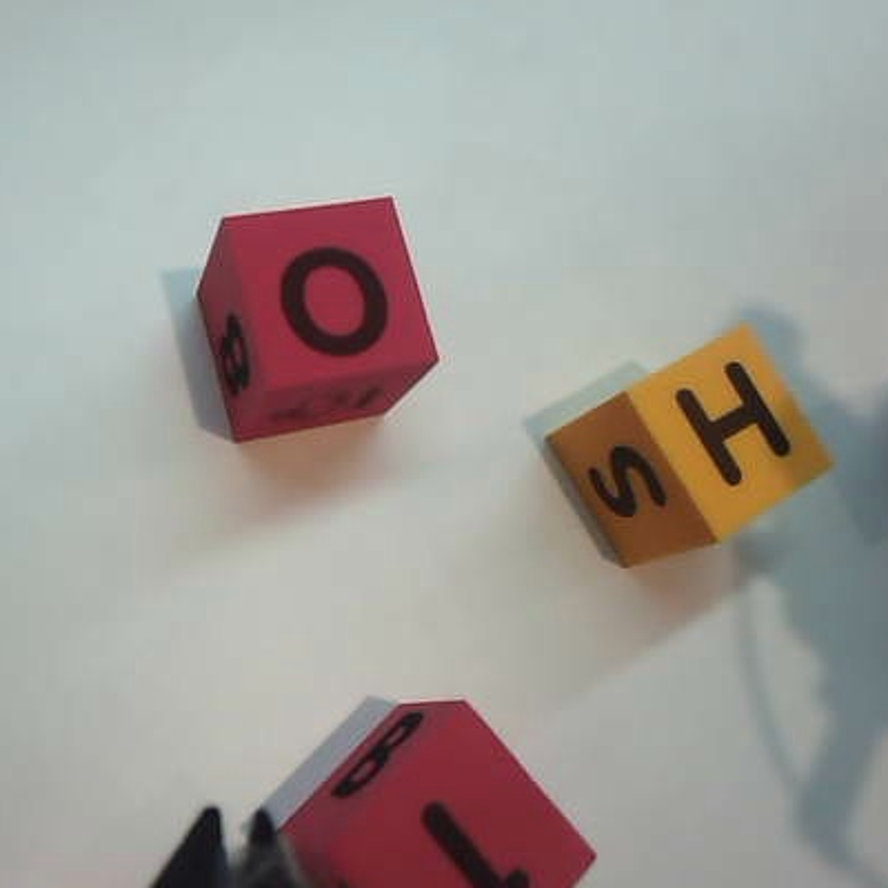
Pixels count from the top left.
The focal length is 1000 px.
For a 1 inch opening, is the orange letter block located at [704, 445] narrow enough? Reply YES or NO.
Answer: NO
